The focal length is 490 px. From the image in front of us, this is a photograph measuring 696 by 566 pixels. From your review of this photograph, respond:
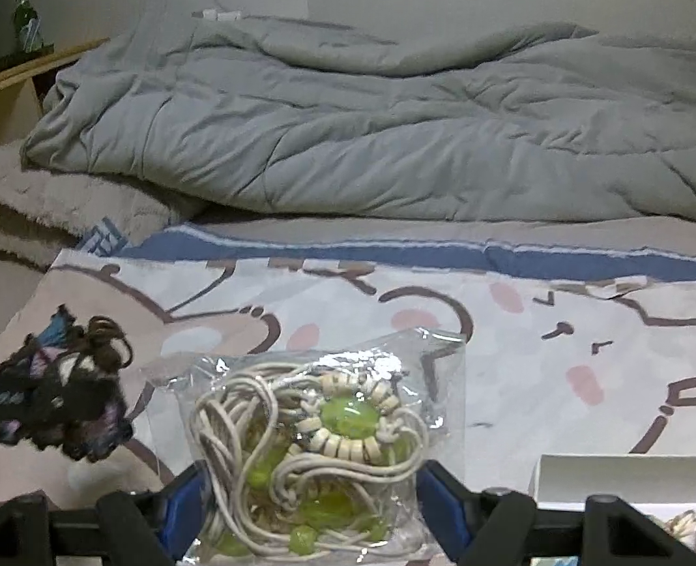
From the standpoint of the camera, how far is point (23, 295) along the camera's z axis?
608mm

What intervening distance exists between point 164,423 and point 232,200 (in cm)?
40.7

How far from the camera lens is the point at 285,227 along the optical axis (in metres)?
0.701

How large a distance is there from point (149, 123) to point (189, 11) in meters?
0.647

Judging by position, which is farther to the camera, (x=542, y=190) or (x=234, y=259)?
(x=542, y=190)

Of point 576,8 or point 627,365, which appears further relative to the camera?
point 576,8

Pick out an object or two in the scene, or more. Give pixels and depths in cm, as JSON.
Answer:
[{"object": "rumpled grey duvet", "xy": [407, 131], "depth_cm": 70.6}, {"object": "fluffy beige pillow", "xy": [49, 203], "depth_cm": 63.7}, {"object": "white box", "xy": [687, 469], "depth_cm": 24.9}]

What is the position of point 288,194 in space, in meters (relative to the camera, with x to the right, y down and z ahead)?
(-0.085, -0.130, 0.698)

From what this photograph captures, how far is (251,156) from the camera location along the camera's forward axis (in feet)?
2.237

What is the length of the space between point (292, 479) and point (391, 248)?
1.606ft

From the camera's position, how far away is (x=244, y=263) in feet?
1.818

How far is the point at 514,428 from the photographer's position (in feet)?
1.138

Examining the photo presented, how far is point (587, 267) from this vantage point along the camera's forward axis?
1.743 ft

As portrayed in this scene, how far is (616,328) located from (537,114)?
45.3cm

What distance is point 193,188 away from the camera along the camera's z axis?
69.7cm

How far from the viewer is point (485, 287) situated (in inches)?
19.38

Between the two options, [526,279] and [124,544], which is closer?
[124,544]

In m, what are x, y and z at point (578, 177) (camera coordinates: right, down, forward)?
(0.337, -0.163, 0.648)
